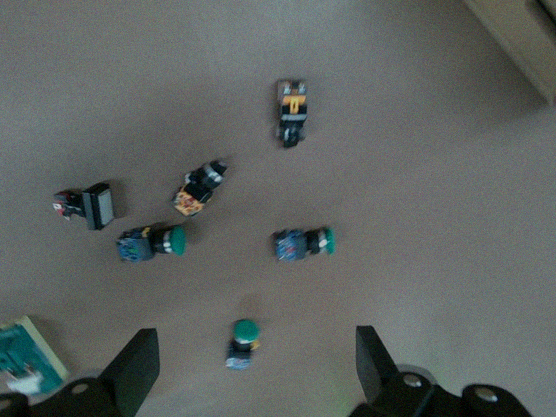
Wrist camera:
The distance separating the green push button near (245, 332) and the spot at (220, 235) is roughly 15.6 centimetres.
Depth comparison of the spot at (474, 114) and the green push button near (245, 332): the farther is the green push button near (245, 332).
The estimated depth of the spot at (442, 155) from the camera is 44.8 centimetres.
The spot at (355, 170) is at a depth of 44.3 centimetres.
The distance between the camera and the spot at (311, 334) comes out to 54.9 centimetres.
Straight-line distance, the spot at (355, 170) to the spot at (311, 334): 28.0 centimetres.
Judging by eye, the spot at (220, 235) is 45.8 centimetres from the camera.
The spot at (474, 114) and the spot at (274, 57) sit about 26.8 centimetres from each other.
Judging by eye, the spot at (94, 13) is 34.0 centimetres from the camera.
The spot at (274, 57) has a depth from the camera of 37.6 centimetres.
